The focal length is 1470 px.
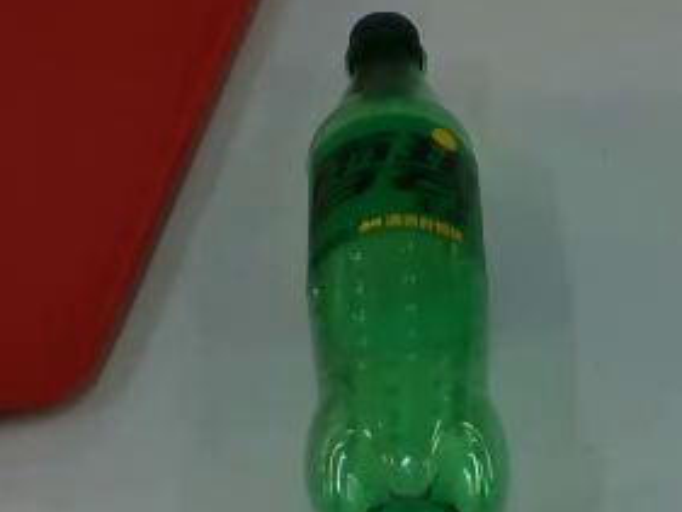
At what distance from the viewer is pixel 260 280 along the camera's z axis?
554 mm

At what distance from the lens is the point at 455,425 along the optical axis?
44.3 centimetres

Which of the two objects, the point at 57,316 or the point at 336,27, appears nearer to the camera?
the point at 57,316

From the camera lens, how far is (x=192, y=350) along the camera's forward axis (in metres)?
0.530

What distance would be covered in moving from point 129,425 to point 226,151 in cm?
14.3

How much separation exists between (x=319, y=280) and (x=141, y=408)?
7.9 centimetres

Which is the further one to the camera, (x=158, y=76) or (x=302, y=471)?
(x=158, y=76)

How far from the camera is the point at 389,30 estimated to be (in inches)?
23.07

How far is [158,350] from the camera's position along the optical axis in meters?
0.532

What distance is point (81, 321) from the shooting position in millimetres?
541

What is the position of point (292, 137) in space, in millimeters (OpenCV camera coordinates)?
(-19, -48, 612)

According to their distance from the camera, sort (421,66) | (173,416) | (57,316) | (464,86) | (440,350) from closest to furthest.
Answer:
(440,350) < (173,416) < (57,316) < (421,66) < (464,86)

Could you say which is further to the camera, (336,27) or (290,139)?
(336,27)

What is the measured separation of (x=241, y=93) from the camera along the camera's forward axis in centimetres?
63.4

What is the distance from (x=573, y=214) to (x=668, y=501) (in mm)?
139

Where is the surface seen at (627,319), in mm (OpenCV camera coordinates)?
(102, 22, 525)

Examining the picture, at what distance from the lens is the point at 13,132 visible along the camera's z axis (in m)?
0.622

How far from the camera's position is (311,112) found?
623 mm

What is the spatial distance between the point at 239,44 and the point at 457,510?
0.286 metres

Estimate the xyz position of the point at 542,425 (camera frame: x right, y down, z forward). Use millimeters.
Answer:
(68, 57, 492)

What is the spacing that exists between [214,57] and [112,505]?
0.754 ft

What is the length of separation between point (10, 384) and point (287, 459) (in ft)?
0.335

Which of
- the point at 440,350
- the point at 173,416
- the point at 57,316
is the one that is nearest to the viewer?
the point at 440,350
